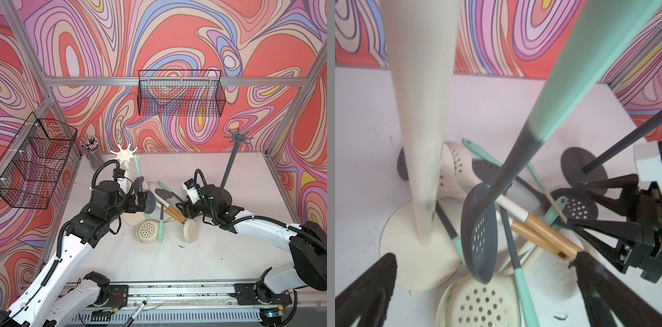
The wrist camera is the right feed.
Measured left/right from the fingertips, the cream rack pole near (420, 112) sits 2.2 cm left.
